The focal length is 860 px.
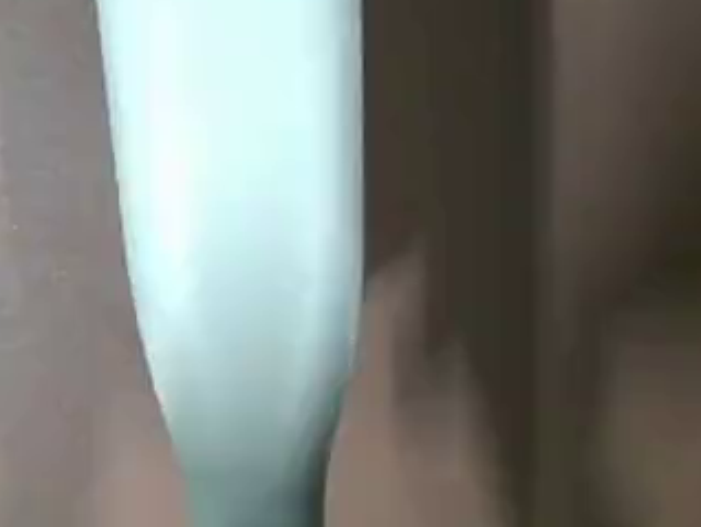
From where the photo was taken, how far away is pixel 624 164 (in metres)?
0.189

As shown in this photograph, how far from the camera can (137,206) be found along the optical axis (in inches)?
4.29

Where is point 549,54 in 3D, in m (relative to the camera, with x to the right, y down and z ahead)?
(0.041, -0.044, 0.182)

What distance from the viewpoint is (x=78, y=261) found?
0.656ft

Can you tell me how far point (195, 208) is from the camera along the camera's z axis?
10.7 cm

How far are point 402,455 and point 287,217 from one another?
12.1cm

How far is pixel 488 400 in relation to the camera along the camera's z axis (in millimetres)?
209

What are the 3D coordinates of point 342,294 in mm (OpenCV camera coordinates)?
(-1, 4, 115)

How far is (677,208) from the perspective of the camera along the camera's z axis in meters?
0.192

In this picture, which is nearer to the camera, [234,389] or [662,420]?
[234,389]

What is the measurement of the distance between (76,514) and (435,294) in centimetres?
11.4

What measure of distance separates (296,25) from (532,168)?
0.322ft

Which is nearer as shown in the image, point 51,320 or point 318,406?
point 318,406

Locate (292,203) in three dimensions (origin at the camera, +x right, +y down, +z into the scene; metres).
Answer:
(-0.007, -0.007, 0.108)

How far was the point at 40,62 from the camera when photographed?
0.607 feet

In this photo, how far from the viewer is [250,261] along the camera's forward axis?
0.109 meters

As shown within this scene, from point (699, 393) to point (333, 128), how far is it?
0.139 meters

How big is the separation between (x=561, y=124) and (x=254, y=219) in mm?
100

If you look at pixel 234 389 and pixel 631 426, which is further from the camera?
pixel 631 426

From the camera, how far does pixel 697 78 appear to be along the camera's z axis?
183 mm

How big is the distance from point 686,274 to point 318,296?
0.384 feet
